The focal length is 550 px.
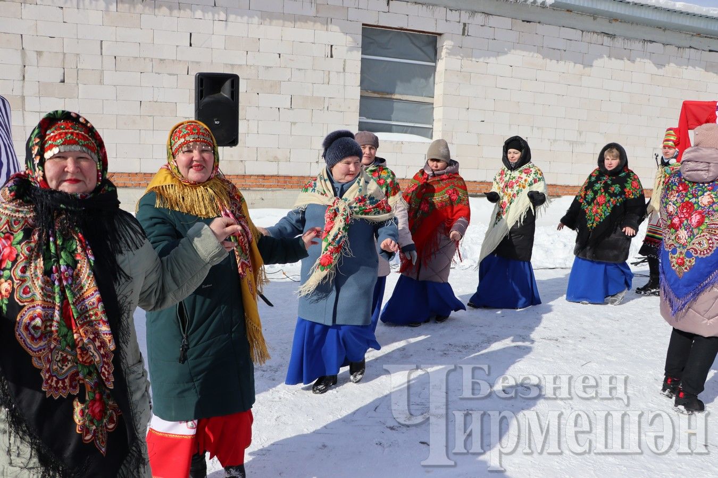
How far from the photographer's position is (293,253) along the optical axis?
2822 mm

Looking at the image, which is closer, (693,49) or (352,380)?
(352,380)

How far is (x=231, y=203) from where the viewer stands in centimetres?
255

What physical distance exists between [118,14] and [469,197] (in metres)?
7.04

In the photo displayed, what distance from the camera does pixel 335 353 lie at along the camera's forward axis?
368 centimetres

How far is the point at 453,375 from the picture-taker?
3998 mm

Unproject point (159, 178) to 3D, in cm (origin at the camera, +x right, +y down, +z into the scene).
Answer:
(-88, -27, 246)

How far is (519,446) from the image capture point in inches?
119

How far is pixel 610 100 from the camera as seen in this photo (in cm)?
1168

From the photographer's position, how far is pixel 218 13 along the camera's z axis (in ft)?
29.5

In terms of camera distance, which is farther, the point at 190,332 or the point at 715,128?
the point at 715,128

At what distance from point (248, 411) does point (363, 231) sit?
4.99ft

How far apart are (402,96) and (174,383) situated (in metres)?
8.96

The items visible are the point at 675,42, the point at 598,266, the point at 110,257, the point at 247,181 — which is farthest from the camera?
the point at 675,42

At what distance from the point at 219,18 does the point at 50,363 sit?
861cm

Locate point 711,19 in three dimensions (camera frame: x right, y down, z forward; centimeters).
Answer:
(759, -474, 1194)

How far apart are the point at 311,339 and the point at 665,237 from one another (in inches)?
96.1

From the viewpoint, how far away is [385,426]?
325 cm

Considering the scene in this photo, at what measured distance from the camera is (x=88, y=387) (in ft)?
5.04

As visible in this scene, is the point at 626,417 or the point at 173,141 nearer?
the point at 173,141

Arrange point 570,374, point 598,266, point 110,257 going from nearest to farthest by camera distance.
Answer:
point 110,257, point 570,374, point 598,266

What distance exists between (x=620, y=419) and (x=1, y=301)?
3.33 meters

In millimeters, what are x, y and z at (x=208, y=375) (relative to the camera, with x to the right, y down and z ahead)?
(-662, 604, 2441)
